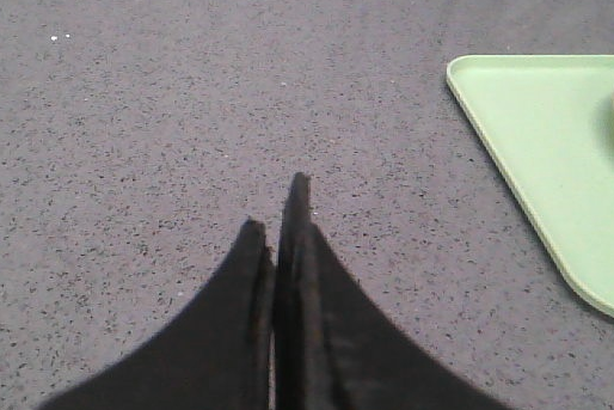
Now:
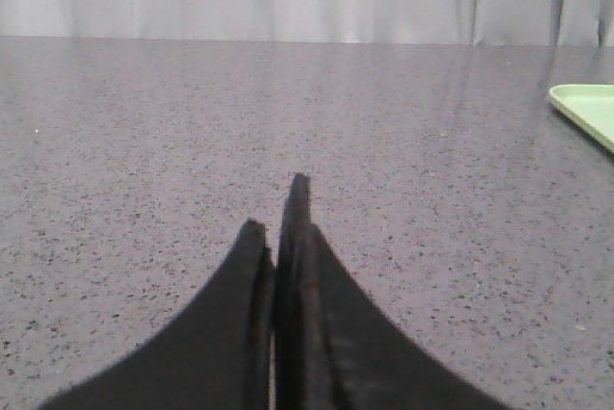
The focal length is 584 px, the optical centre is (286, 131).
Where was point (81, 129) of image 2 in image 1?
out of view
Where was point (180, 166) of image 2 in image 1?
[30, 217]
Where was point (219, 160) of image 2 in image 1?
[77, 201]
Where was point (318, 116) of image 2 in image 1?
[198, 110]
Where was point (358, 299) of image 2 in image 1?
on the gripper
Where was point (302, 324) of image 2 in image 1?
on the gripper
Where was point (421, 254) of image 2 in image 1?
hidden
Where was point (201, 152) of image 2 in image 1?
[57, 186]
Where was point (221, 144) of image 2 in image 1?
[82, 169]
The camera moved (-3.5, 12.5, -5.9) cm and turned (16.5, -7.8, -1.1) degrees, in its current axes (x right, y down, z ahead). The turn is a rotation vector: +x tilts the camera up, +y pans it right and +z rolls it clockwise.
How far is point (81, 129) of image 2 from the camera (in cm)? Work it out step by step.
In image 1: out of view, so can't triangulate
Depth by eye: about 46.6 cm
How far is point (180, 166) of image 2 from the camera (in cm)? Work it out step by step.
In image 1: (30, 217)
Lens distortion: small
With the camera's turn undone = (30, 217) rotated by (-16.5, 7.8, 1.1) degrees = (100, 388)
Disparity in y = 388 - 166 = 222 px
Pixels from centre = 388 - 131 = 257 px
Depth = (focal length * move down - pixels from centre * move ahead) / disparity = (584 * 12.5 - 257 * (-5.9)) / 222 = (7300 - (-1516.3)) / 222 = 8816.3 / 222 = 39.7 cm
